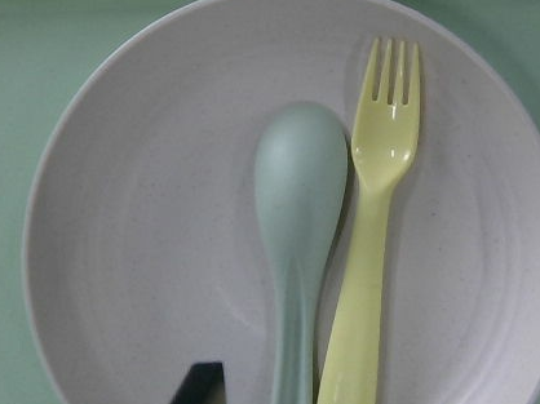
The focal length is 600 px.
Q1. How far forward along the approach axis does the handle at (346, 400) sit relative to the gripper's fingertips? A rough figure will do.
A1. The gripper's remaining advance to be level with the handle at (346, 400) is 6 cm.

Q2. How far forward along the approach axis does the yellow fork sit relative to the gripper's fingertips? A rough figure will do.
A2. The gripper's remaining advance to be level with the yellow fork is 8 cm.

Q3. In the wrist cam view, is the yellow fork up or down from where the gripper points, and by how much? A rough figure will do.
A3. In the gripper's frame, the yellow fork sits relative to its pointing line, up or down, at 6 cm up.

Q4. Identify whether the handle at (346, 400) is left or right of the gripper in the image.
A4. Horizontally, the handle at (346, 400) is offset from the gripper to the left.

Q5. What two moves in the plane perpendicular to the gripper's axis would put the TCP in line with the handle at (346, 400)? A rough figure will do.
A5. To line the gripper up with the handle at (346, 400) in its own frame, it should move 2 cm left and 4 cm down.

